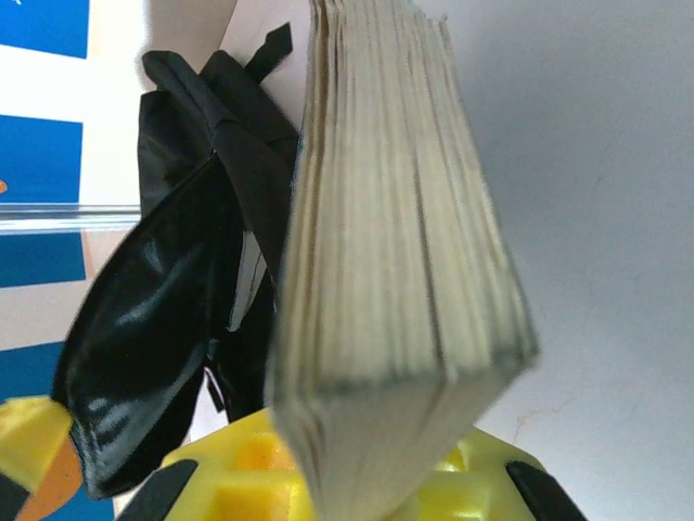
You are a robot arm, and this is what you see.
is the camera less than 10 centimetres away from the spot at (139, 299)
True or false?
false
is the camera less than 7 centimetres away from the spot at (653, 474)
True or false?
false
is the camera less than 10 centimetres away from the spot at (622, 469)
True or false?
false
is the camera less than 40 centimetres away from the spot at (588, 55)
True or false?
true
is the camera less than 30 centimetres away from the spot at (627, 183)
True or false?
true
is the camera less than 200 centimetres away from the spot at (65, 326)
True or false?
true
